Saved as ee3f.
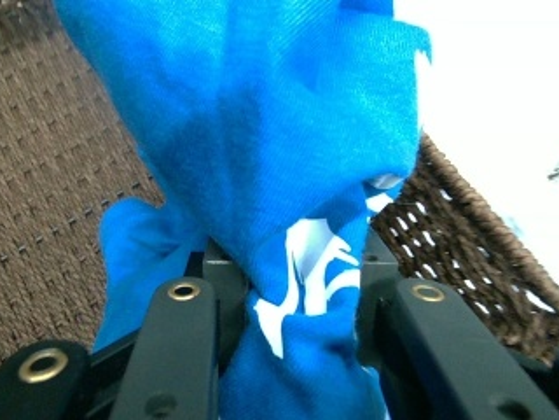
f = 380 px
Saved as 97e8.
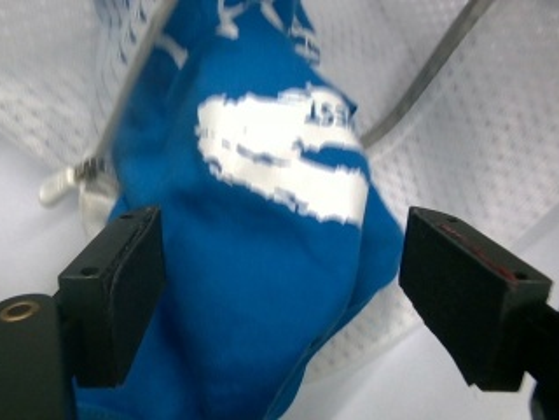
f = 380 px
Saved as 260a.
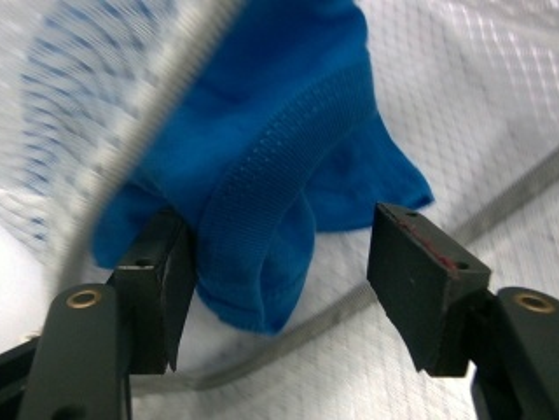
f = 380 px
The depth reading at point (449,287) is 7 cm.
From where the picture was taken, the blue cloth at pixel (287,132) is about 8 cm away.
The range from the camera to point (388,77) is 19 cm.
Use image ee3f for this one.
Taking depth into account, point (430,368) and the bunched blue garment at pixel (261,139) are 5 cm apart.
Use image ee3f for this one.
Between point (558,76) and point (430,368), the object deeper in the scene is point (558,76).
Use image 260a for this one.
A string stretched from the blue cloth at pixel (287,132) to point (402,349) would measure 10 cm.
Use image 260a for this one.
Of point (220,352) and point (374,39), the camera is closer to point (220,352).
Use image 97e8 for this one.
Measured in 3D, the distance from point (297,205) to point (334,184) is 1 cm.
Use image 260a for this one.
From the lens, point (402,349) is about 14 cm away.
